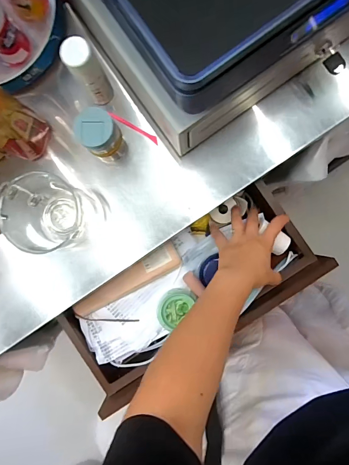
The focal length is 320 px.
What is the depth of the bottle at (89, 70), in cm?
41.5
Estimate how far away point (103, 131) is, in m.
0.403
